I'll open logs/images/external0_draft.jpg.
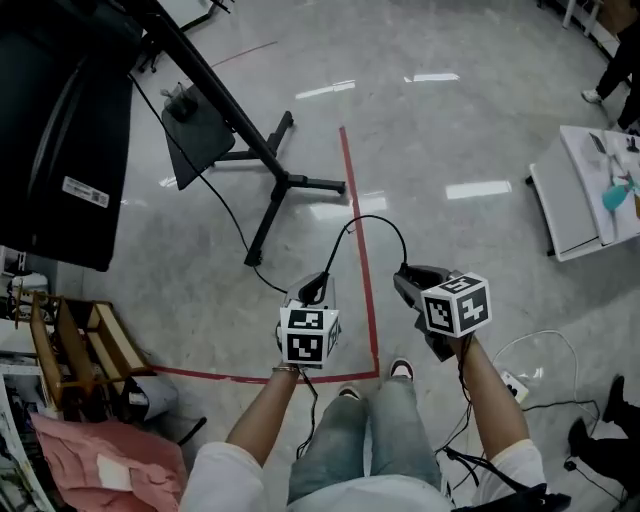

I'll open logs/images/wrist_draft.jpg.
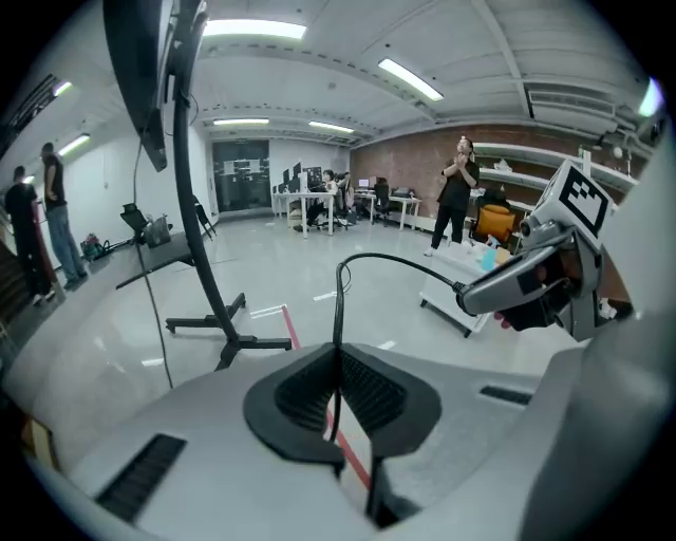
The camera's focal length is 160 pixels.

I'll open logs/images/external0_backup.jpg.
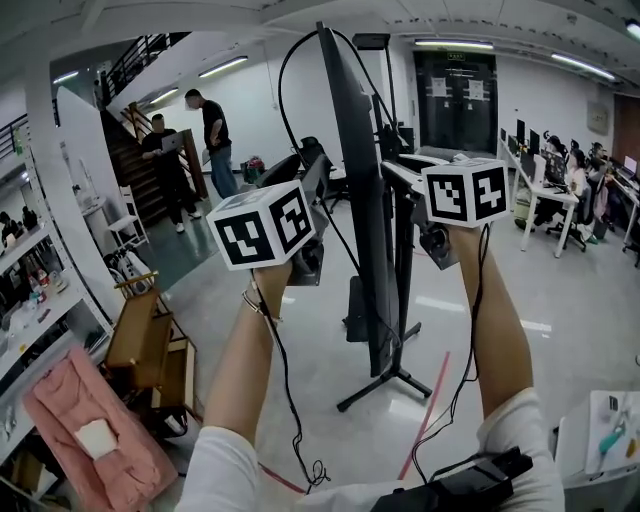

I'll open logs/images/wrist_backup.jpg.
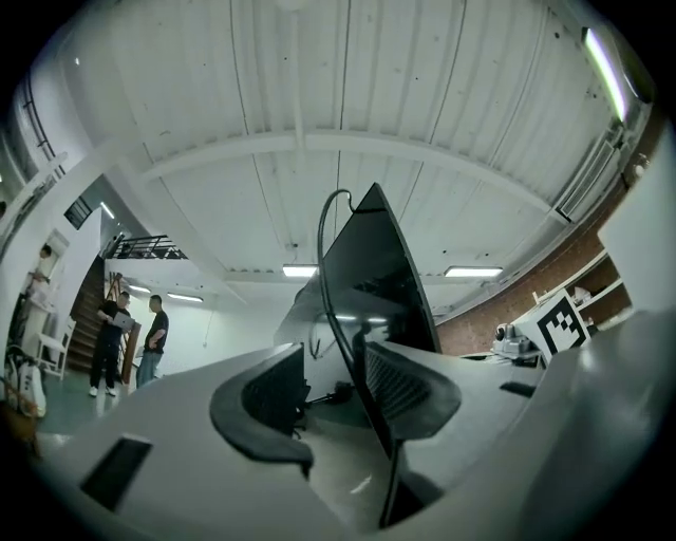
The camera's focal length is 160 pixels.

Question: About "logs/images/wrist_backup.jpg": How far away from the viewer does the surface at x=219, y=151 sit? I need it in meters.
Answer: approximately 0.85 meters

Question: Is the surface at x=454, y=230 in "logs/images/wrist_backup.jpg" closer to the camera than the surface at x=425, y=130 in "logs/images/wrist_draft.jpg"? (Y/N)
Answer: Y

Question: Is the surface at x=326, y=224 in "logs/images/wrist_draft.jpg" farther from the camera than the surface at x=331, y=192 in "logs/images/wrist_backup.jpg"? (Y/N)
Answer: Y

